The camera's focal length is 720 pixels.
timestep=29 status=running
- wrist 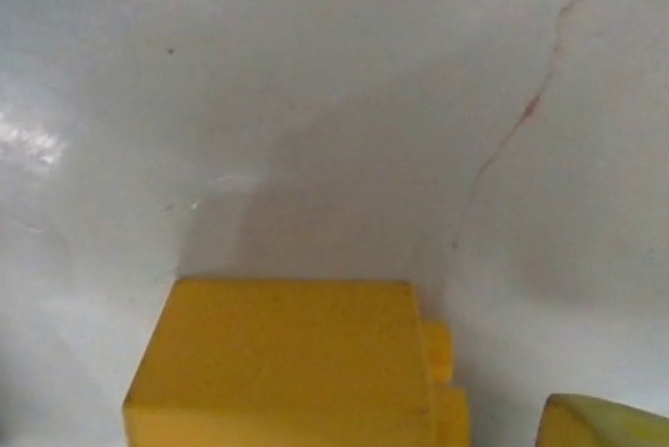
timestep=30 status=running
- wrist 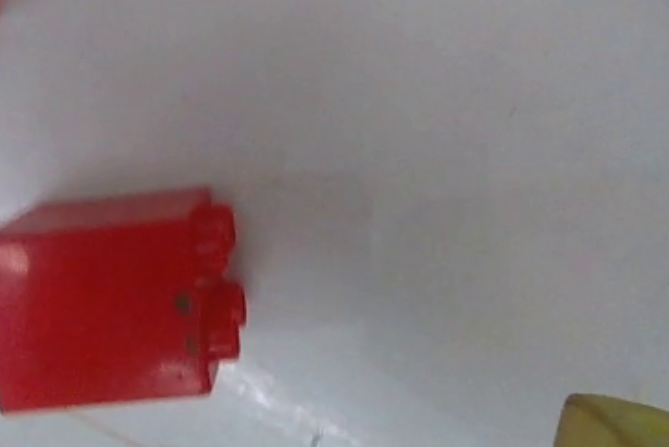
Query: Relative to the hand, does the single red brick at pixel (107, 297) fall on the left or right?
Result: Left.
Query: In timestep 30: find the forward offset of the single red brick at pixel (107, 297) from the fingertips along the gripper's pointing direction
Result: 3.0 cm.
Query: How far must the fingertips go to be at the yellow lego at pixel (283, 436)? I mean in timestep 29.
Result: 0.7 cm.
